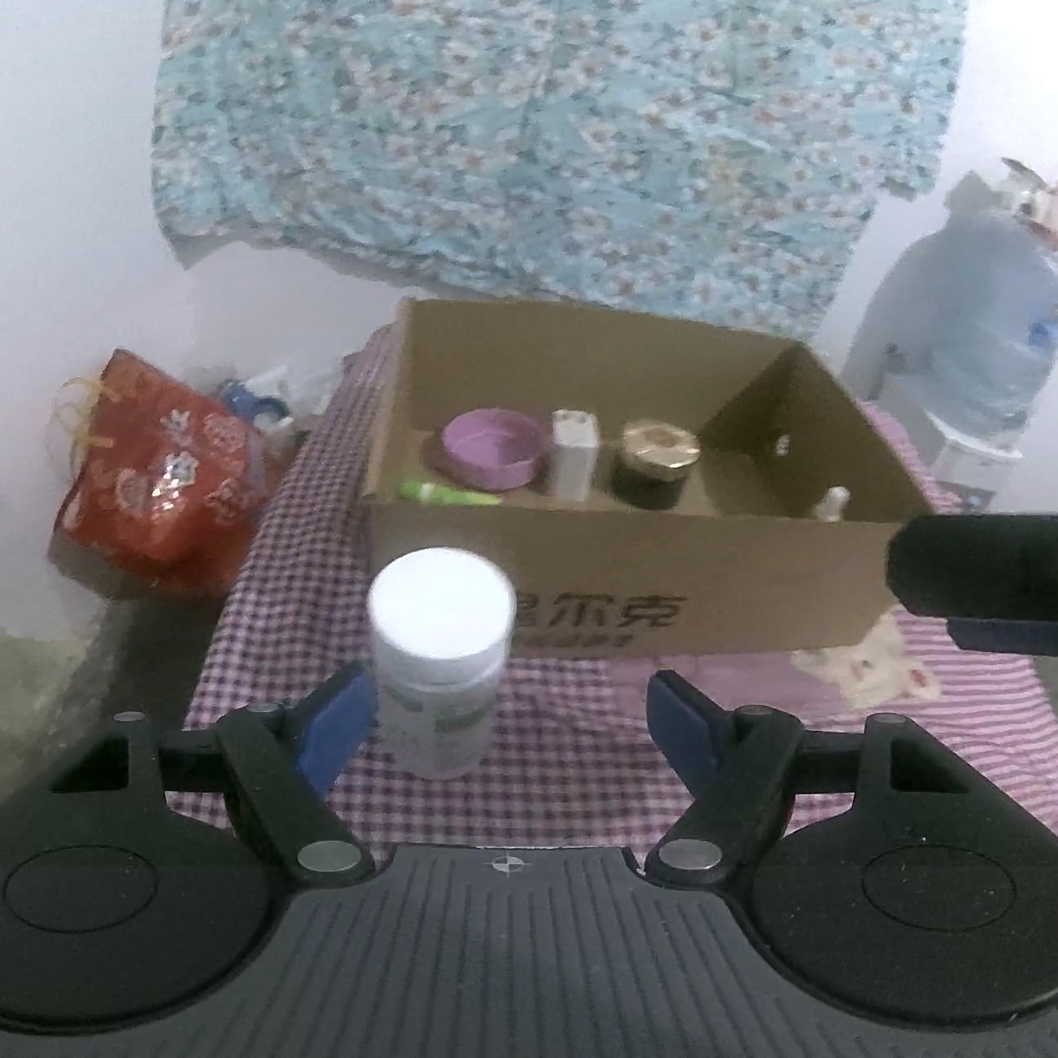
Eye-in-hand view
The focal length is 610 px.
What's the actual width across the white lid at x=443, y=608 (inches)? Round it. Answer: 2 in.
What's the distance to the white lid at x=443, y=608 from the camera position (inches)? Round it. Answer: 8 in.
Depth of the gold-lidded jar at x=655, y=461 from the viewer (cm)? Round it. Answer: 39 cm.
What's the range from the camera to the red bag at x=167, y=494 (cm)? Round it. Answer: 67 cm.
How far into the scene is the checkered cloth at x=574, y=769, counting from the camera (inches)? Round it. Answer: 11 in.
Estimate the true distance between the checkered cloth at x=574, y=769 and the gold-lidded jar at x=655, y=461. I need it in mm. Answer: 208 mm.
